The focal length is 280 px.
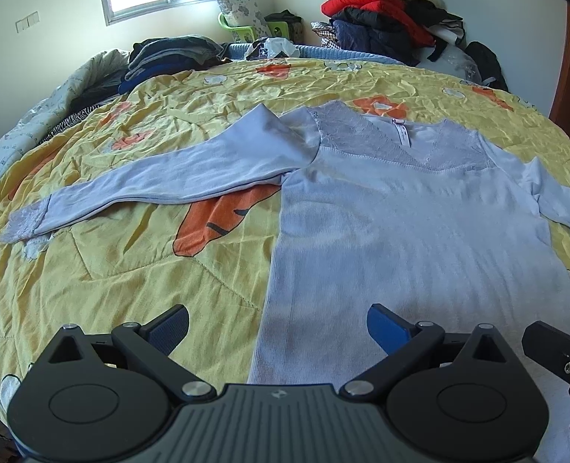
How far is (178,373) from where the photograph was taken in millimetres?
63

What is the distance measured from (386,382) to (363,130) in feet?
1.089

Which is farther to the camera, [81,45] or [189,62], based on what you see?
[81,45]

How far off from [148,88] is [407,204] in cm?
63.0

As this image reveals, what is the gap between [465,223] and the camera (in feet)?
0.711

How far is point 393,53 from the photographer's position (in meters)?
1.210

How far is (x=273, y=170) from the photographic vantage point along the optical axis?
0.268 meters

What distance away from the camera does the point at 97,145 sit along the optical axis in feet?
1.263

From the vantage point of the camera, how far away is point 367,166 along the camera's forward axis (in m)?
0.280

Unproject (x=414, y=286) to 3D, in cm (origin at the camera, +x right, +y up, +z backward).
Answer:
(9.2, -3.9, -18.0)

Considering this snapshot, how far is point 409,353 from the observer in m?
0.072

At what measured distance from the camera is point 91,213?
25.3cm

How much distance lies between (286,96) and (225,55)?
83.0cm

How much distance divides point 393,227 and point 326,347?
117 mm

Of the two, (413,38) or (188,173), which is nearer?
(188,173)

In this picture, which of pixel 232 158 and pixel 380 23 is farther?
pixel 380 23

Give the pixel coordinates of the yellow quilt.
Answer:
(108, 268)

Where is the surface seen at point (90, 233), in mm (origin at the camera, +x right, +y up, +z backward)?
(-205, -1, -241)
